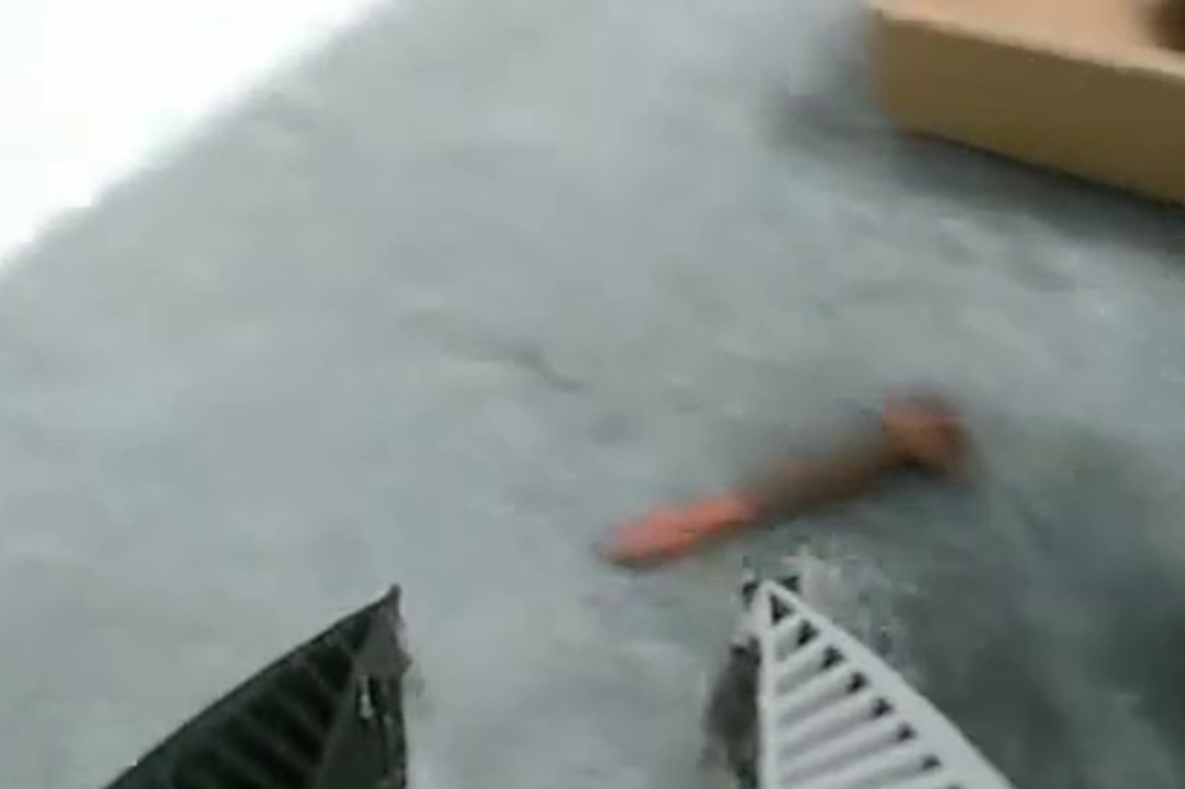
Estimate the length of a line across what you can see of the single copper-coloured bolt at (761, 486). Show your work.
Actual size: about 7.5 cm
Endpoints: (609, 536), (961, 423)
Size in the image = sqrt((961 - 609)^2 + (536 - 423)^2) = 370 px
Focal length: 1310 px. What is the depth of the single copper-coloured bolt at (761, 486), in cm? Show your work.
Depth = focal length * actual size / size in the image = 1310 * 7.5 / 370 = 26.6 cm
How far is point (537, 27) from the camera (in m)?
0.405
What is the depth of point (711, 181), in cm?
33.8
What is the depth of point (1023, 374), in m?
0.272
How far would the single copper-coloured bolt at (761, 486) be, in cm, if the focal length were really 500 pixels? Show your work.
Depth = focal length * actual size / size in the image = 500 * 7.5 / 370 = 10.1 cm
